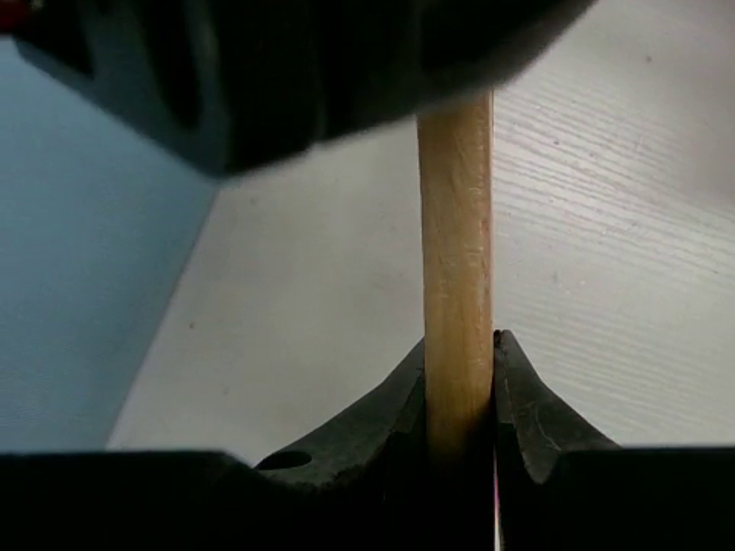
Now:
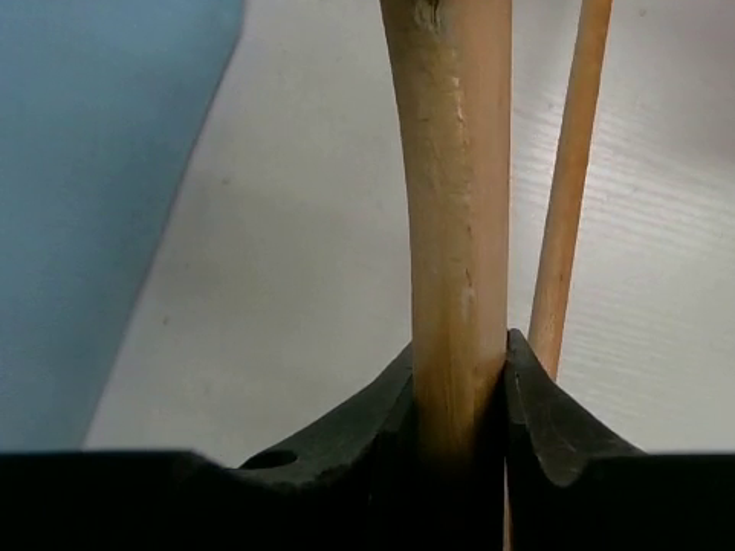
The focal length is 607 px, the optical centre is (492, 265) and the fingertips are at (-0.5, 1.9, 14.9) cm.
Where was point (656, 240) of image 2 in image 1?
[651, 273]
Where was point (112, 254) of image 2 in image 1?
[147, 264]
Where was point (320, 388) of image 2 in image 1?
[330, 391]
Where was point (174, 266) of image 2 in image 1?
[203, 277]
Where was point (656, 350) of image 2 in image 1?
[645, 376]
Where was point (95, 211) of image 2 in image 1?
[133, 225]
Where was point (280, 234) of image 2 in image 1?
[300, 250]
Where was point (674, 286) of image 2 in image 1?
[667, 317]
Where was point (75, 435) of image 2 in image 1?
[101, 434]
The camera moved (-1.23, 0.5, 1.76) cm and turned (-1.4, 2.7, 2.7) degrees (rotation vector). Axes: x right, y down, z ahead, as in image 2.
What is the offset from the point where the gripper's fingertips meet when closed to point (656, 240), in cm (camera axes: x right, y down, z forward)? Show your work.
In image 1: (651, 273)
Lens distortion: small
With the camera's turn undone = (651, 273) rotated by (1.4, -2.7, -2.7) degrees = (621, 251)
Shift in x = 621 - 656 = -35 px
Pixels from centre = 621 - 492 = 129 px
Depth = (focal length · move right - pixels from centre · move ahead) / shift = (607 · (-1.23) - 129 · 1.76) / (-35) = (-746.61 - 227.04) / (-35) = -973.65 / (-35) = 27.8 cm
Right of the camera = (x - centre x) · depth / focal length = (656 - 492) · 27.8 / 607 = 7.5 cm
Down from the camera = (y - centre y) · depth / focal length = (240 - 265) · 27.8 / 607 = -1.1 cm
Offset = (right, down, depth) - fingertips = (7.5, -1.1, 27.8) - (-0.5, 1.9, 14.9) = (8.0, -3.0, 12.9) cm
If I closed now, would that point be between the fingertips? no
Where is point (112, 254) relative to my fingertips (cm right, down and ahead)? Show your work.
In image 1: (147, 264)
Lens distortion: small
With the camera's turn undone = (147, 264) rotated by (1.4, -2.7, -2.7) degrees = (108, 266)
Shift in y = 266 - 254 = 12 px
Pixels from centre = 266 - 265 = 1 px
Depth = (focal length · move down - pixels from centre · move ahead) / shift = (607 · 0.5 - 1 · 1.76) / 12 = (303.5 - 1.76) / 12 = 301.74 / 12 = 25.1 cm
Right of the camera ≈ -15.9 cm
Down from the camera ≈ -0.5 cm
Offset = (right, down, depth) - fingertips = (-15.9, -0.5, 25.1) - (-0.5, 1.9, 14.9) = (-15.4, -2.4, 10.2) cm
If I closed now, would that point be between the fingertips? no
